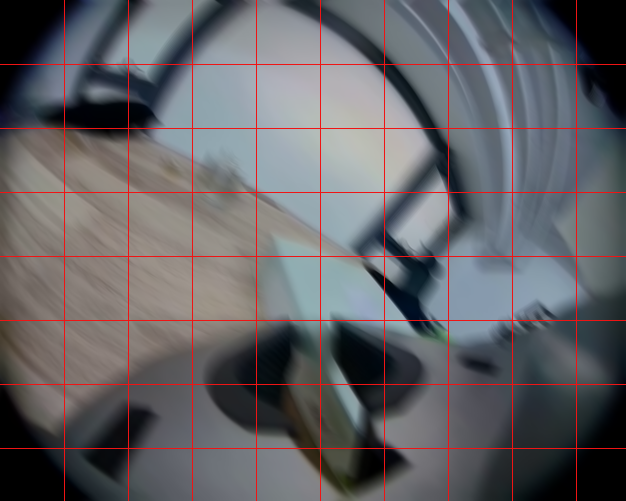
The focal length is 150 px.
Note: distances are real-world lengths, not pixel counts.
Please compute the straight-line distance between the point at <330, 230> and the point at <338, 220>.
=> roughly 8.3 cm
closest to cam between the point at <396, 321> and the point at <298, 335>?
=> the point at <298, 335>
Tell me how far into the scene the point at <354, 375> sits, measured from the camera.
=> roughly 8.1 cm
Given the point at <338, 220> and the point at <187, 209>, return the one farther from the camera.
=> the point at <338, 220>
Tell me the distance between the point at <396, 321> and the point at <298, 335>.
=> roughly 15.5 cm
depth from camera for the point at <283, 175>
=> roughly 75.4 cm
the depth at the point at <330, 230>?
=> roughly 101.5 cm
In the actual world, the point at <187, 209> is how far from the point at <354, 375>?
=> roughly 27.6 cm
